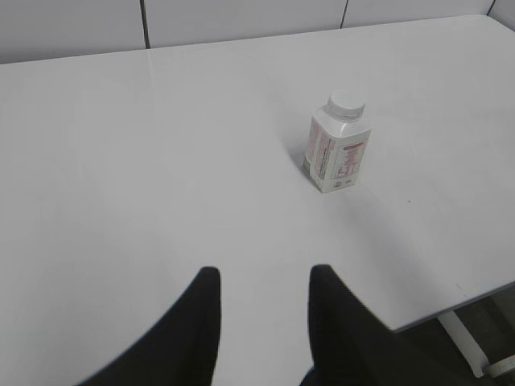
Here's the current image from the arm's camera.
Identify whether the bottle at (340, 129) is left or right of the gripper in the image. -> Should be right.
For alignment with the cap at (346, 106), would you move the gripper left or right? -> It's right for the cap at (346, 106).
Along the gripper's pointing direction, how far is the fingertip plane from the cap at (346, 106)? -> The cap at (346, 106): 28.5 cm.
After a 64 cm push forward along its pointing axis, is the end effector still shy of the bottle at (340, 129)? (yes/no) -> No
